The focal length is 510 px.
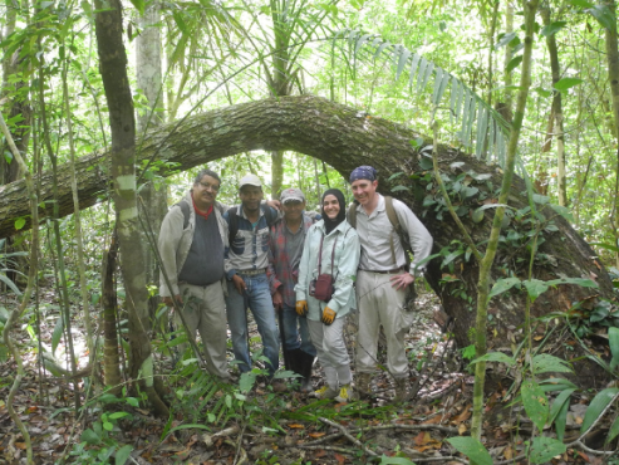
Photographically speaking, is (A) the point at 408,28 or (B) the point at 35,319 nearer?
(B) the point at 35,319

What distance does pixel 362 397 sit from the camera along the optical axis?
14.0 feet

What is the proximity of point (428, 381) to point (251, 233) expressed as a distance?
2.01 metres

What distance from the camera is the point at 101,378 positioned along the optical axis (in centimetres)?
349

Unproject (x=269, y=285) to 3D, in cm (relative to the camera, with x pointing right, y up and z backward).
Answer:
(-37, -49, -468)

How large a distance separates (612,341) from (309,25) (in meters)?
2.70

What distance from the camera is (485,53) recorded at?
8.93m

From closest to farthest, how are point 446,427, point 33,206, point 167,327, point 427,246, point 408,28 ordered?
point 33,206, point 446,427, point 427,246, point 167,327, point 408,28

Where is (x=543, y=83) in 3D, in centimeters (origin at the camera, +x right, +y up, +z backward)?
(439, 281, -984)

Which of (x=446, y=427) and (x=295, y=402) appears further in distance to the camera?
(x=295, y=402)

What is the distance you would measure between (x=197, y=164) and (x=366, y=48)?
213cm

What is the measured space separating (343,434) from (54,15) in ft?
9.59

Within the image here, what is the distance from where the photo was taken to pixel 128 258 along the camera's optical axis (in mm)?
2919

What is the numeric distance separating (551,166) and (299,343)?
8.41 m

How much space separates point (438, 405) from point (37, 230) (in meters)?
3.01

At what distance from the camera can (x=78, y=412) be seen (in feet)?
10.2

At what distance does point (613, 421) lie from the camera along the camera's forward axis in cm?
255

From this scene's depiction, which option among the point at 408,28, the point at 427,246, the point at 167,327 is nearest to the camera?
the point at 427,246

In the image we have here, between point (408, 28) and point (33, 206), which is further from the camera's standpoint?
point (408, 28)

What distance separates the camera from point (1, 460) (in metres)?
2.95

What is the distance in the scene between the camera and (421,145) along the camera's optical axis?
4.45 metres

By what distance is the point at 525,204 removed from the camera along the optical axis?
416 cm

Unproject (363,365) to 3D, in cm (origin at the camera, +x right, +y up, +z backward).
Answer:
(44, -109, -423)
